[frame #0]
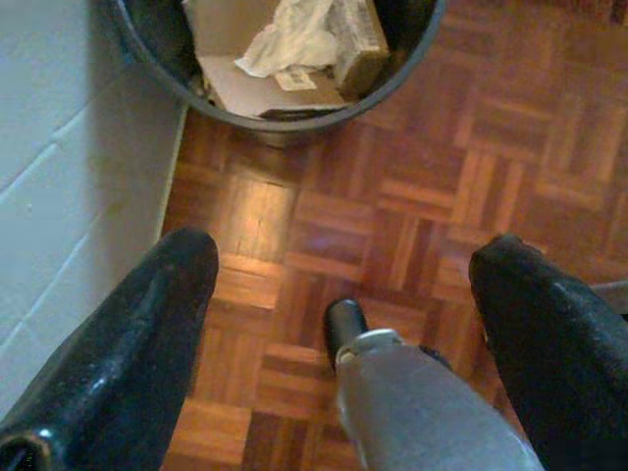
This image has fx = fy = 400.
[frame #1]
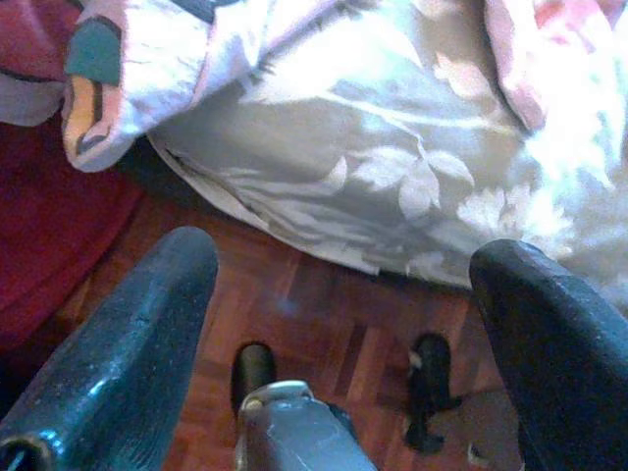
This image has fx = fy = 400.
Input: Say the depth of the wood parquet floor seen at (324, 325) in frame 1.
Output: The wood parquet floor seen at (324, 325) in frame 1 is at a depth of 66.3 cm.
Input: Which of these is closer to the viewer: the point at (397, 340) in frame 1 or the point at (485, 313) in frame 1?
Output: Depth-wise, of the point at (397, 340) in frame 1 and the point at (485, 313) in frame 1, the nearer is the point at (485, 313) in frame 1.
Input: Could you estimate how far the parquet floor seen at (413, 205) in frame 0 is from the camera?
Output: The distance from the camera to the parquet floor seen at (413, 205) in frame 0 is 65.7 cm.
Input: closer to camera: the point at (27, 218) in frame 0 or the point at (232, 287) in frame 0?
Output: Of the point at (27, 218) in frame 0 and the point at (232, 287) in frame 0, the lower depth value goes to the point at (27, 218) in frame 0.
